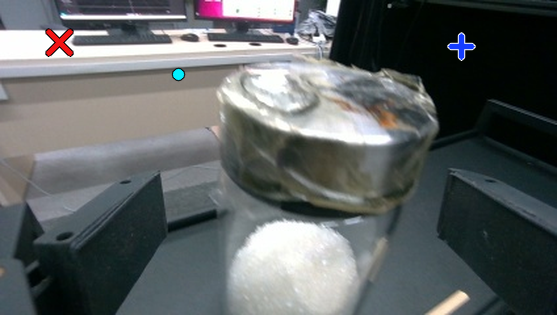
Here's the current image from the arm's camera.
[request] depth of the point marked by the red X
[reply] The camera depth at the point marked by the red X is 140 centimetres.
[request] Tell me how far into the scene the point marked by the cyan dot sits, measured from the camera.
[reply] The camera is separated from the point marked by the cyan dot by 137 centimetres.
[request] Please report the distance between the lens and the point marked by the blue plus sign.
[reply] The camera sees the point marked by the blue plus sign at a depth of 100 centimetres.
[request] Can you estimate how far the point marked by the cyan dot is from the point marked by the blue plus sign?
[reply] distance from the point marked by the blue plus sign to the point marked by the cyan dot is roughly 119 centimetres
